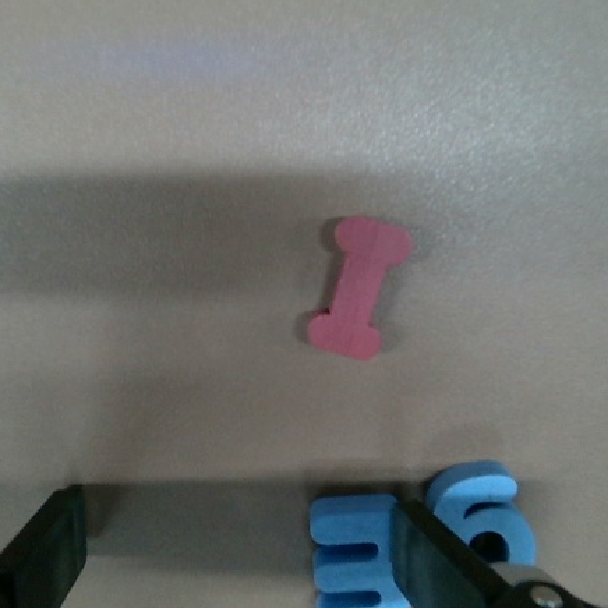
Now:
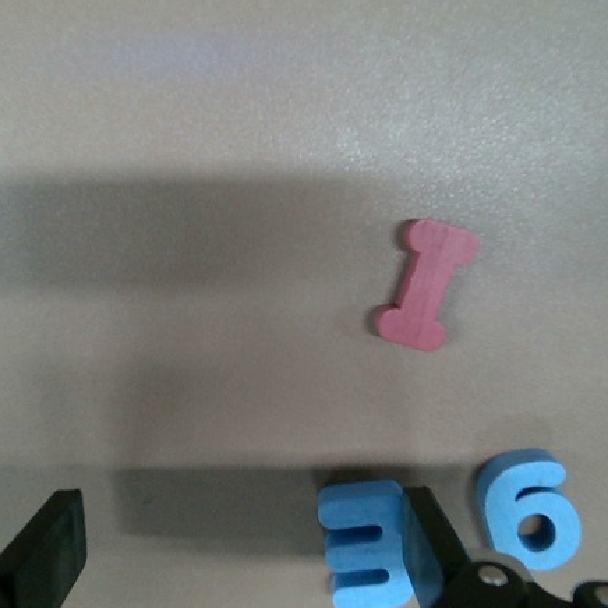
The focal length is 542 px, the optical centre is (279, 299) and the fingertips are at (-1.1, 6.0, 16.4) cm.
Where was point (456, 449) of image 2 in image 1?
[401, 463]
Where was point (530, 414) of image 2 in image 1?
[479, 424]
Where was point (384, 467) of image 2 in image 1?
[334, 483]
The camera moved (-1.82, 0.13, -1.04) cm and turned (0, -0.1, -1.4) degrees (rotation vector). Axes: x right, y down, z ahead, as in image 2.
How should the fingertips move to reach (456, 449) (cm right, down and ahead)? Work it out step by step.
In image 1: (401, 463)
Lens distortion: small
Corrected for the turn = (401, 463) rotated by (0, 0.1, 1.4) degrees = (398, 466)
Disparity in x = 398 - 456 = -58 px
Pixels from centre = 398 - 279 = 119 px
Depth = (focal length * move right - pixels from centre * move ahead) / disparity = (542 * (-1.82) - 119 * (-1.04)) / (-58) = (-986.44 - (-123.76)) / (-58) = -862.68 / (-58) = 14.9 cm
Right of the camera = (x - centre x) * depth / focal length = (456 - 279) * 14.9 / 542 = 4.9 cm
Down from the camera = (y - centre y) * depth / focal length = (449 - 299) * 14.9 / 542 = 4.1 cm
Offset = (right, down, depth) - fingertips = (4.9, 4.1, 14.9) - (-1.1, 6.0, 16.4) = (6.0, -1.9, -1.5) cm
Would closing now pinch that exact spot? no
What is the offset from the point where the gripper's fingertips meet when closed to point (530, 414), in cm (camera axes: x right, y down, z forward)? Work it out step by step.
In image 1: (479, 424)
Lens distortion: small
Corrected for the turn = (479, 424) rotated by (0, 0.1, 1.4) degrees = (477, 429)
Disparity in x = 477 - 530 = -53 px
Pixels from centre = 477 - 279 = 198 px
Depth = (focal length * move right - pixels from centre * move ahead) / disparity = (542 * (-1.82) - 198 * (-1.04)) / (-53) = (-986.44 - (-205.92)) / (-53) = -780.52 / (-53) = 14.7 cm
Right of the camera = (x - centre x) * depth / focal length = (530 - 279) * 14.7 / 542 = 6.8 cm
Down from the camera = (y - centre y) * depth / focal length = (414 - 299) * 14.7 / 542 = 3.1 cm
Offset = (right, down, depth) - fingertips = (6.8, 3.1, 14.7) - (-1.1, 6.0, 16.4) = (7.9, -2.9, -1.7) cm
Would closing now pinch that exact spot? no
